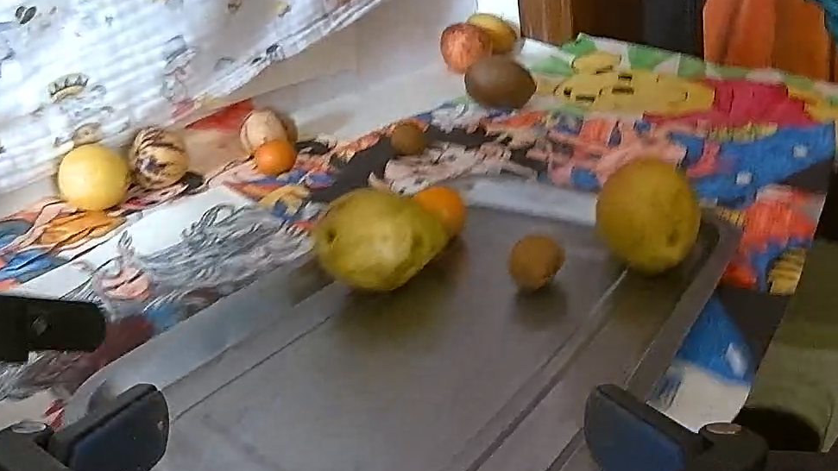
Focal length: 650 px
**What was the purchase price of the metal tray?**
The price of the tray cannot be determined from the photo.

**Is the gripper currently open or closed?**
The gripper is open, as its fingers are spread widely apart.

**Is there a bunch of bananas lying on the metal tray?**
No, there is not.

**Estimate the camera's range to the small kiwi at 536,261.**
29.9 cm

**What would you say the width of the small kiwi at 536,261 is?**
2.7 cm

